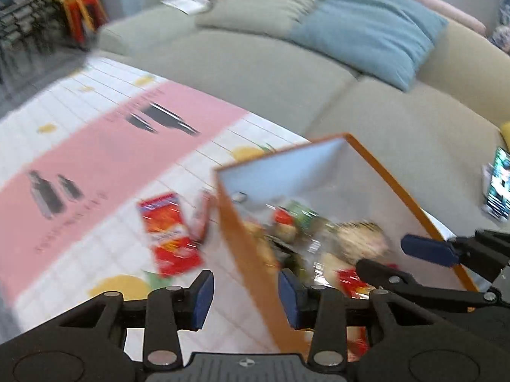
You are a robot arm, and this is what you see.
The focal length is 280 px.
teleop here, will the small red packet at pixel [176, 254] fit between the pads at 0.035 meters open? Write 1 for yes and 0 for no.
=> 0
